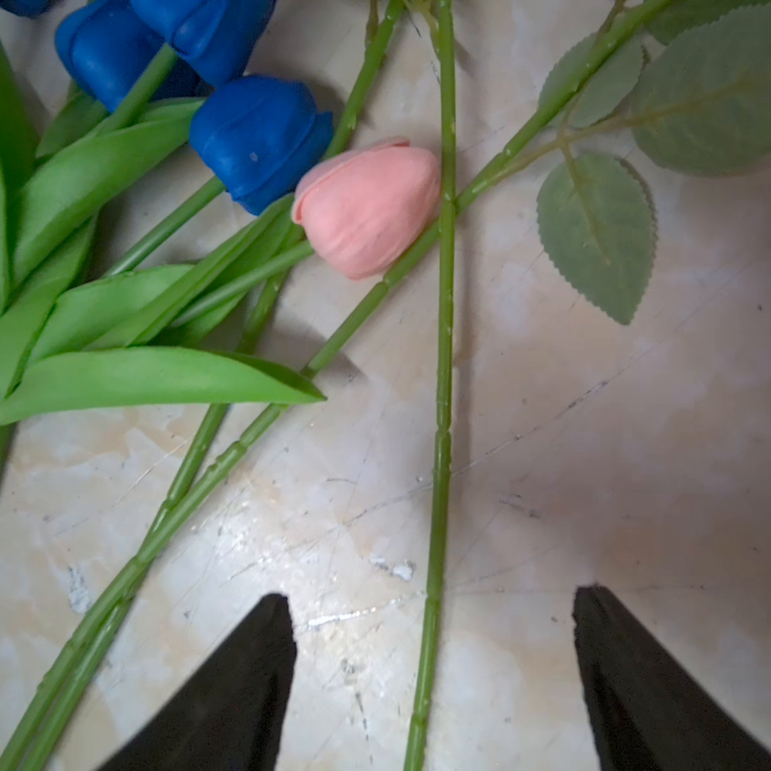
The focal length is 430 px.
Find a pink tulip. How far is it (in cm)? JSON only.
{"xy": [364, 199], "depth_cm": 12.3}
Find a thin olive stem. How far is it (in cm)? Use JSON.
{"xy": [446, 41], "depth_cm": 14.1}
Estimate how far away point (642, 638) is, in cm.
7.7
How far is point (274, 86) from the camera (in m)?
0.135
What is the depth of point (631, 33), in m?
0.144
